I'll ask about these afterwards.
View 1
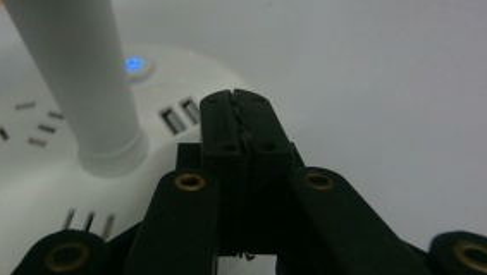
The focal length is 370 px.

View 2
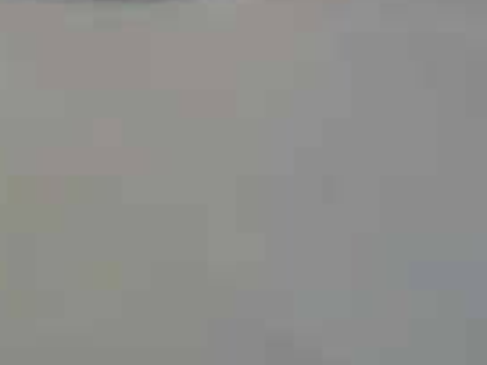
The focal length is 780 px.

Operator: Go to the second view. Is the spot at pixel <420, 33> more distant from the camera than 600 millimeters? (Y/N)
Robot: N
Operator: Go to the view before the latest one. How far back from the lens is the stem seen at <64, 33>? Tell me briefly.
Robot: The stem seen at <64, 33> sits 76 millimeters from the camera.
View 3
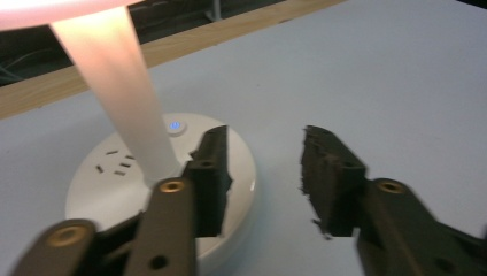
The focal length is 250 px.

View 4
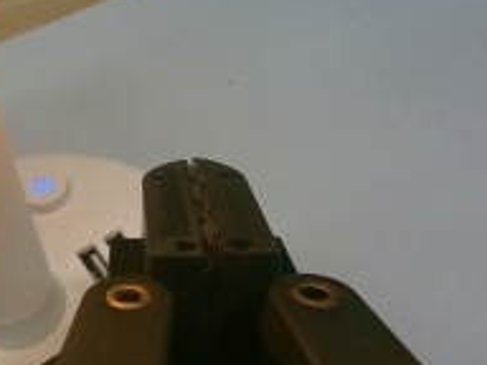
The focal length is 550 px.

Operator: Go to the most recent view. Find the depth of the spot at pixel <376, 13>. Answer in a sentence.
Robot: The photo places the spot at pixel <376, 13> at a depth of 293 millimeters.
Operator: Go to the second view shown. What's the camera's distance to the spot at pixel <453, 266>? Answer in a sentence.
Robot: Measured from the camera, the spot at pixel <453, 266> is 246 millimeters away.
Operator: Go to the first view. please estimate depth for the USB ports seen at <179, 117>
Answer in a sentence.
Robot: By my estimate, the USB ports seen at <179, 117> is 137 millimeters from the camera.
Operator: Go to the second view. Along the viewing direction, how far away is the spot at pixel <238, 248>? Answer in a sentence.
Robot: The distance between the lens and the spot at pixel <238, 248> is 242 millimeters.
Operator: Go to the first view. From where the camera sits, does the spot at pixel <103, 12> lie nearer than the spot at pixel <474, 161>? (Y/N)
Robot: Y
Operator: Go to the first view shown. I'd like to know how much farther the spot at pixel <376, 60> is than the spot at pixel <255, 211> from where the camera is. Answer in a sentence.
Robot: The camera's distance to the spot at pixel <376, 60> is greater than its distance to the spot at pixel <255, 211> by 122 millimeters.
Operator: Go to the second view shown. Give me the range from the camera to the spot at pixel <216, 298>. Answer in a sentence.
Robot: Relative to the camera, the spot at pixel <216, 298> sits at a depth of 223 millimeters.
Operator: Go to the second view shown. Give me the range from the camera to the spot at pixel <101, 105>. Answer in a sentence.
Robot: The spot at pixel <101, 105> has a depth from the camera of 299 millimeters.
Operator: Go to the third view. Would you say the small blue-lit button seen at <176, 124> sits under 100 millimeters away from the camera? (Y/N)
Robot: N
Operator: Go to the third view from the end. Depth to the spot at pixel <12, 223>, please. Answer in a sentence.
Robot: In camera coordinates, the spot at pixel <12, 223> has a depth of 239 millimeters.
